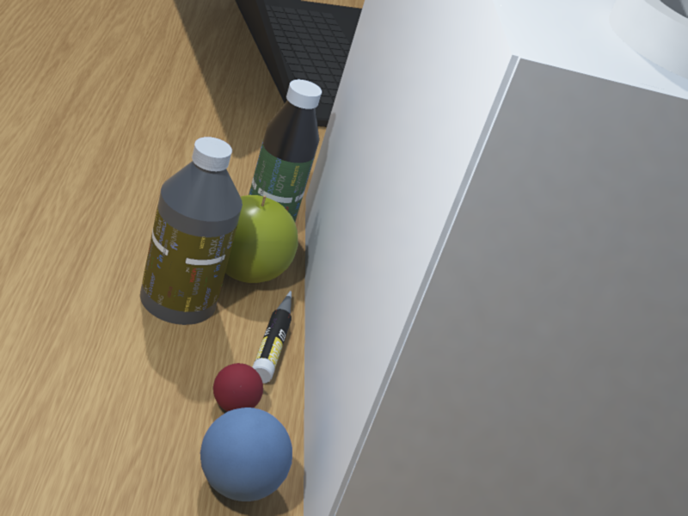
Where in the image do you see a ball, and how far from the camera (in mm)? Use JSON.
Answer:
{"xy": [237, 387], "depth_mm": 813}

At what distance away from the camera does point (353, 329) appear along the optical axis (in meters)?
0.730

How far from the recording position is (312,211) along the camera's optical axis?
1.048 meters

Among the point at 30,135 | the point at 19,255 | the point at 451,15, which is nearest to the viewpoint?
the point at 451,15

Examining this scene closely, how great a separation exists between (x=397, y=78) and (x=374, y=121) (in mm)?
63

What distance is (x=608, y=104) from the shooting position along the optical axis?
0.512 metres

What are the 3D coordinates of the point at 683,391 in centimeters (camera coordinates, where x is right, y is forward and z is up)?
(20.3, 62.8, -8.0)

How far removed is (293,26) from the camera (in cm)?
143.2

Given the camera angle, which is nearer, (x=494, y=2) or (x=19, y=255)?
(x=494, y=2)

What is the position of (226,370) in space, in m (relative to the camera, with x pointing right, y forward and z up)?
(-0.092, 0.823, -0.088)

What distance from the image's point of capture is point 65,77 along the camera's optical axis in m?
1.184

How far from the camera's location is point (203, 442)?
751mm

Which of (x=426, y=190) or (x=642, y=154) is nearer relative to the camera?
(x=642, y=154)

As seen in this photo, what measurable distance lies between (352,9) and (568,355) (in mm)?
1029

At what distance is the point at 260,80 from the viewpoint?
4.288 feet

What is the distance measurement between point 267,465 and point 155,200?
39.2 centimetres

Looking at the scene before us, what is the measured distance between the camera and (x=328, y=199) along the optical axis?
37.98 inches

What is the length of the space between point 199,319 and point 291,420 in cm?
13.0
